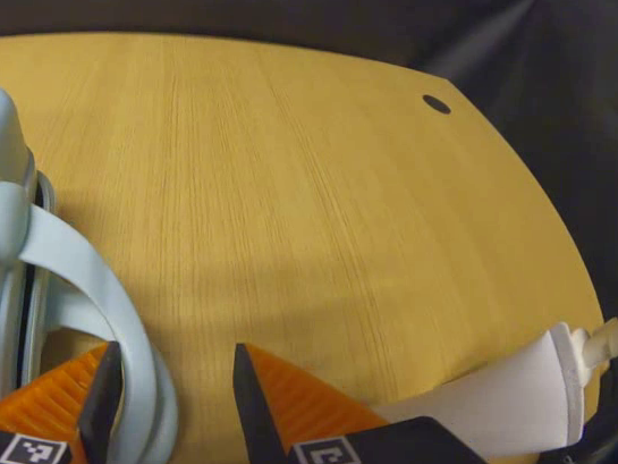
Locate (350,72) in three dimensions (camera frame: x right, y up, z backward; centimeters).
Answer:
(8.7, 28.7, -54.5)

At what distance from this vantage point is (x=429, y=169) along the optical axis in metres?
0.432

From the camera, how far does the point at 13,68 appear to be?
31.1 cm

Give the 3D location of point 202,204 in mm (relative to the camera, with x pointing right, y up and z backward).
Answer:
(-85, 25, -282)

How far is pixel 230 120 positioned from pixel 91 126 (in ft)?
0.485

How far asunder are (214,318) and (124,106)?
0.275 m

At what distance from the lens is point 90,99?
12.57 inches

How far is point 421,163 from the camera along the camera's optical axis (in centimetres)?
43.2

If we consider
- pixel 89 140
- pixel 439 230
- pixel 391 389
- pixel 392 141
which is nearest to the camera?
pixel 391 389

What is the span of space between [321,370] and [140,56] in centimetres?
47.0

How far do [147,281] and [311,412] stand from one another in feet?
0.553

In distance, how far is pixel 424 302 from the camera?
301 mm

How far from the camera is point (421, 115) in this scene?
52.8 centimetres

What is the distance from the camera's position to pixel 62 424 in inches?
2.80

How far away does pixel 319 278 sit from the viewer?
0.278 metres

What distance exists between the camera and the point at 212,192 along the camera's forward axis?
294 millimetres

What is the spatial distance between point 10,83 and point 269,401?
47.5 centimetres

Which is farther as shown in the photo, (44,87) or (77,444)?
(44,87)

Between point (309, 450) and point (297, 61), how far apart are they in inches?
21.98

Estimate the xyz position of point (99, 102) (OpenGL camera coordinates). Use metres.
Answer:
(-0.218, 0.162, -0.321)

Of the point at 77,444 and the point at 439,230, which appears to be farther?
the point at 439,230

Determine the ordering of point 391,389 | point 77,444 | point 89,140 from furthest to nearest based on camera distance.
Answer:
point 89,140 > point 391,389 > point 77,444
